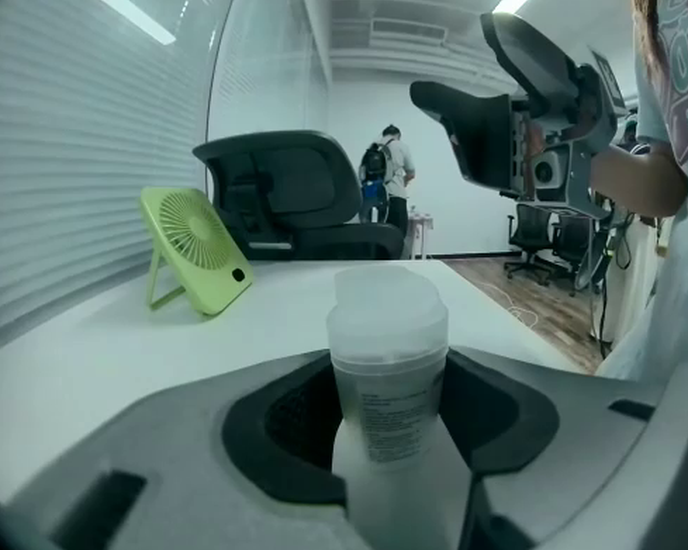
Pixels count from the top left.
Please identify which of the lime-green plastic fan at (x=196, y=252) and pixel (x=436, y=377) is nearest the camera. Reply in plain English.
Of the two, the lime-green plastic fan at (x=196, y=252) and pixel (x=436, y=377), the one nearest the camera is pixel (x=436, y=377).
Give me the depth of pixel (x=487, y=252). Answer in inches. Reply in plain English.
Pixel (x=487, y=252) appears at a camera distance of 104.7 inches.
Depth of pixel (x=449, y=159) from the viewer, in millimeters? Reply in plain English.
The estimated depth of pixel (x=449, y=159) from the camera is 2320 millimeters.
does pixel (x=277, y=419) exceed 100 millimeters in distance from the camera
No
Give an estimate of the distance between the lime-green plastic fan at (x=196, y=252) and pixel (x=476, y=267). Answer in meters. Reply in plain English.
Straight-line distance, the lime-green plastic fan at (x=196, y=252) to pixel (x=476, y=267): 2.753 meters.
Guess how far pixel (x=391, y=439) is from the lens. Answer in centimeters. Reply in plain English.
The z-distance from the camera to pixel (x=391, y=439) is 7.8 centimeters.
